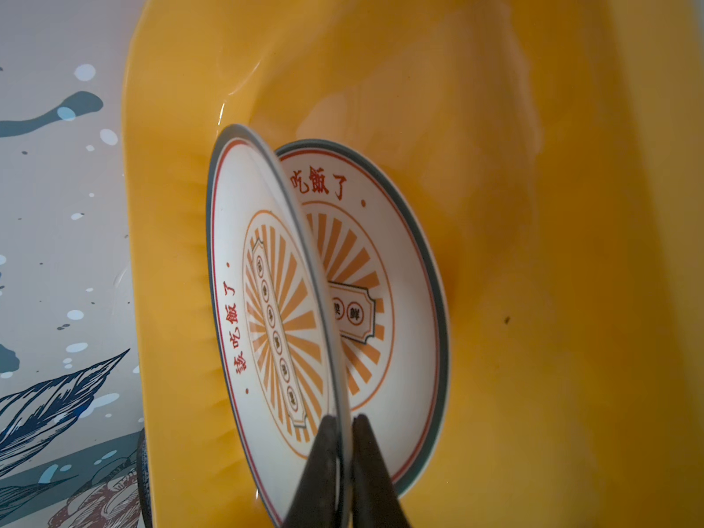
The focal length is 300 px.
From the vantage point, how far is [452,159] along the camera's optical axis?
5.01 inches

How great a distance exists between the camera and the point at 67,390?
29.8cm

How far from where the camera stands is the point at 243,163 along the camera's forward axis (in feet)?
0.468

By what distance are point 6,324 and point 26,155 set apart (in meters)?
0.138

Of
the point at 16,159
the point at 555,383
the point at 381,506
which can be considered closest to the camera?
the point at 381,506

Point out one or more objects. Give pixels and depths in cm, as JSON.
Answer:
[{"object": "yellow plastic bin", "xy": [518, 229], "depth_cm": 11.3}, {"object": "sunburst plate", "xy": [252, 297], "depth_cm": 18.1}]

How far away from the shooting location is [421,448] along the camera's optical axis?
116 mm

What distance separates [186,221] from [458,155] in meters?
0.191

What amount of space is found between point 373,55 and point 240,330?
17.1 cm

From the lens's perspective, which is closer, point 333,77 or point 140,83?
point 333,77

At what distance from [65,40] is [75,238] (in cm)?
13.3

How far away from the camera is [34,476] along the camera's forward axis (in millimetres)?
325

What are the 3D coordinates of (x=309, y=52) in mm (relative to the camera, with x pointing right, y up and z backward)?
(-25, 115, -170)

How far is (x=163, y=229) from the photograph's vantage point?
0.205m

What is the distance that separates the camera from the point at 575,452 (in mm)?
106

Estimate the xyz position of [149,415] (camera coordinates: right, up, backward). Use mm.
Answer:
(-130, -91, -188)

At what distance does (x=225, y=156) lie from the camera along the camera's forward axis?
0.494 feet

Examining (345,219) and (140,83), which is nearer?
(345,219)
